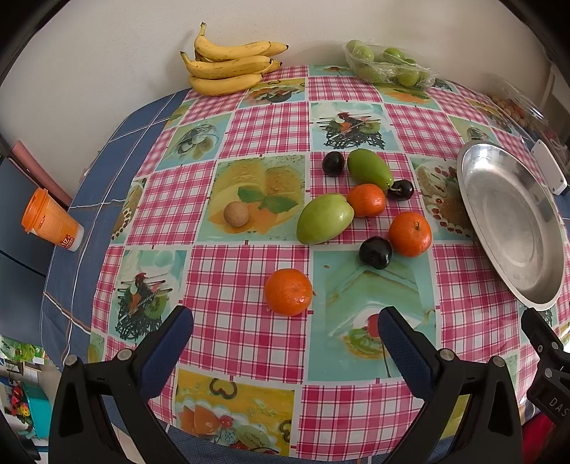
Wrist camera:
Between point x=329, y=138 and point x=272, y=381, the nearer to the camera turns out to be point x=272, y=381.
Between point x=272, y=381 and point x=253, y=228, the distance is 0.14 m.
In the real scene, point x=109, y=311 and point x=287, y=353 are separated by 0.23 m, point to point.
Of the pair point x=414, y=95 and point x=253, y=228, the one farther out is point x=414, y=95.
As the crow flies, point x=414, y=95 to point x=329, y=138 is 0.23 m.
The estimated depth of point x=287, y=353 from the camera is 0.16 m.
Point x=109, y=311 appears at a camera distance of 0.21 m.
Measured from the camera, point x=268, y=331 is 0.17 m away.
